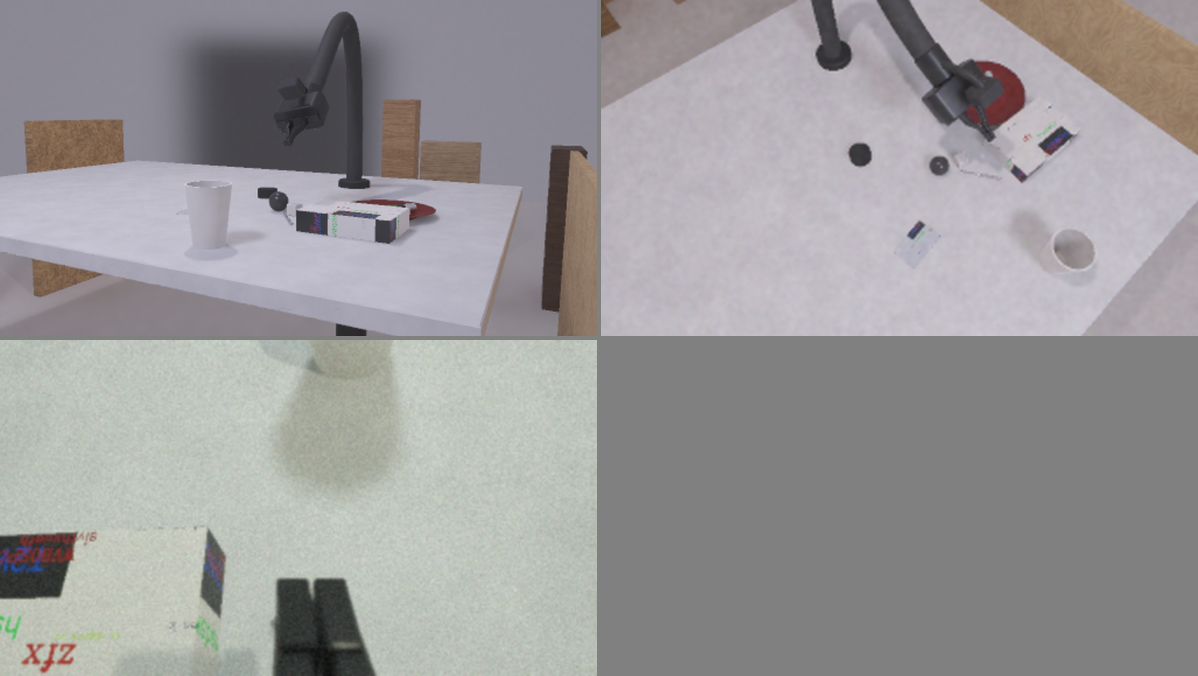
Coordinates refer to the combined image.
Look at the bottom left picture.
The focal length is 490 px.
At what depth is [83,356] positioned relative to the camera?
365 millimetres

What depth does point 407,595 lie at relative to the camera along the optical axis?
251 mm

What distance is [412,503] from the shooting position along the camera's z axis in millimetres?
273

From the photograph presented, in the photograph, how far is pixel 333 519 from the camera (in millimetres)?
274

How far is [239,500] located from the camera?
28.7cm

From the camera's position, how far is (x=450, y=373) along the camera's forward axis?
31.3 centimetres

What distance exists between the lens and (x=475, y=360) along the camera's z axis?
0.316 metres

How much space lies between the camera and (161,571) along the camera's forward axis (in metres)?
0.228
